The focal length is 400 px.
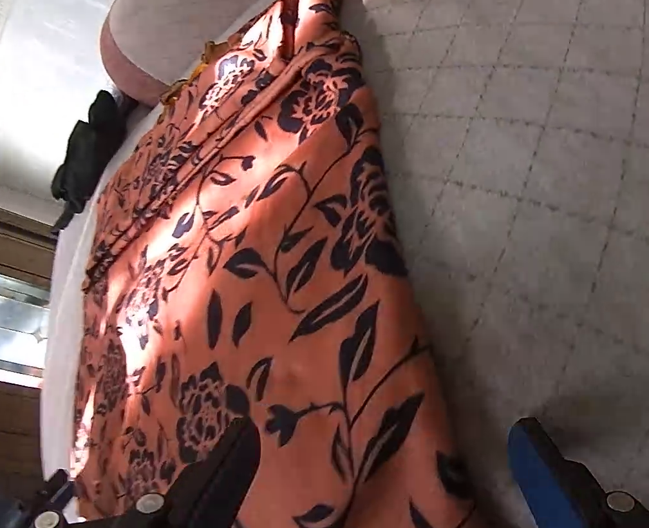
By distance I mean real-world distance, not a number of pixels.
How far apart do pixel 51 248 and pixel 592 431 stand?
160.4cm

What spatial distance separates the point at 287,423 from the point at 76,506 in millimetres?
434

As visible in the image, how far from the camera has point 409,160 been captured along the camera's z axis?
16.1 centimetres

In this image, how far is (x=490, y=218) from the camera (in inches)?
4.98

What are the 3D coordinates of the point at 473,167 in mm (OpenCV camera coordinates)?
(54, -37, 138)

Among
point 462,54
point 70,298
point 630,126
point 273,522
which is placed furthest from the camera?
point 70,298

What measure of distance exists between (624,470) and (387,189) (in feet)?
0.444

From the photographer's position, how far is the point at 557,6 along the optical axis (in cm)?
13.2

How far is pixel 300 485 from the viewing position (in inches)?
5.37

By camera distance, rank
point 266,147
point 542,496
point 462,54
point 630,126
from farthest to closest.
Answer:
point 266,147 > point 462,54 > point 630,126 > point 542,496

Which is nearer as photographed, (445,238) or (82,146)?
(445,238)

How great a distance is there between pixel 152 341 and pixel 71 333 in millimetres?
389

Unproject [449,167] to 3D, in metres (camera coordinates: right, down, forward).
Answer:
(0.047, -0.038, 0.145)

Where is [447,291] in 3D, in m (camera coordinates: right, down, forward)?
(0.042, 0.009, 0.129)

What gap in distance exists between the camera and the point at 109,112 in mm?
684

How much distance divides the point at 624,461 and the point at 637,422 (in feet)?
0.037

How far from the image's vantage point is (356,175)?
0.172 meters

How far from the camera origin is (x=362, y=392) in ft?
0.432

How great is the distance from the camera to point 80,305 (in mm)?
512

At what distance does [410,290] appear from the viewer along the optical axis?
13.9 centimetres

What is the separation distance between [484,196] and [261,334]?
11.2 centimetres

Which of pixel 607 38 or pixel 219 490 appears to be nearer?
pixel 219 490
